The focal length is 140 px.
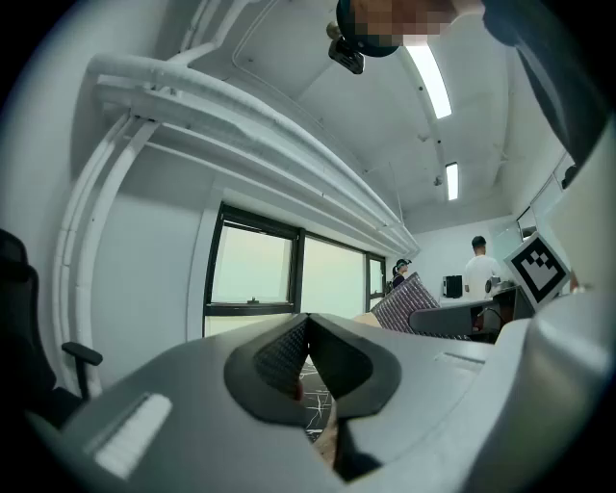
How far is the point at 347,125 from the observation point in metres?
1.671

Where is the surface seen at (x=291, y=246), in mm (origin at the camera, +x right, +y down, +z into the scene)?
(-187, 17, 1625)

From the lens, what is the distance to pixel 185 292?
68.3 cm

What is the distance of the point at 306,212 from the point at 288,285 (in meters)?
0.801

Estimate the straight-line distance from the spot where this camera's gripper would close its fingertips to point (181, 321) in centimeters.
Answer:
99.5

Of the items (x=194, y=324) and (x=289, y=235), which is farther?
(x=289, y=235)

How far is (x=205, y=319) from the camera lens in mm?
964

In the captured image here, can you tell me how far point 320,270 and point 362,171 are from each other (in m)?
1.803

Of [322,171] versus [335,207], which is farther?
[335,207]

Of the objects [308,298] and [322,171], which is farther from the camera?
[308,298]

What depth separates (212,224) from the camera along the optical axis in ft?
2.752

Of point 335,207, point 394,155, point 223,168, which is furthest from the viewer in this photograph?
point 394,155

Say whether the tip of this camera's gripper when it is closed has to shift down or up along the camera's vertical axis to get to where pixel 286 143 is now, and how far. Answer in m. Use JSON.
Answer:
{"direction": "up", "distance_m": 0.709}

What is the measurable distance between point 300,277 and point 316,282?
12.99 inches

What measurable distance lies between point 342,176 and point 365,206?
2.196 feet

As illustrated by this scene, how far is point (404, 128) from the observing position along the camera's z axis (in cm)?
152.6

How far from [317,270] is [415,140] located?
8.250 ft

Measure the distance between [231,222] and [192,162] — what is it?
1.905ft

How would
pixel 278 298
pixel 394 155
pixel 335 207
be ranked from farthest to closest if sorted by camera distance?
1. pixel 394 155
2. pixel 335 207
3. pixel 278 298

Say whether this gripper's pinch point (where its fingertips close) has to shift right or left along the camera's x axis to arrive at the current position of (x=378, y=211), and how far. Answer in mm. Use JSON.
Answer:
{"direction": "right", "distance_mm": 798}

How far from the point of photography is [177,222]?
2.315 feet

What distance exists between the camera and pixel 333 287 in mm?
2003

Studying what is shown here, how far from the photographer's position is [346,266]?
89.23 inches

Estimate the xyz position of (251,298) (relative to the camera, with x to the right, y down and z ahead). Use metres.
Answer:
(-0.529, 0.516, 1.271)

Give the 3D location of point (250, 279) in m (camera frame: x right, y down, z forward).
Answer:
(-0.541, 0.335, 1.303)

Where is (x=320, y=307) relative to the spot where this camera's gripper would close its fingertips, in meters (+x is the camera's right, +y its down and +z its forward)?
(0.150, 0.763, 1.666)

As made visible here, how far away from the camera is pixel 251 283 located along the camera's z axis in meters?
1.302
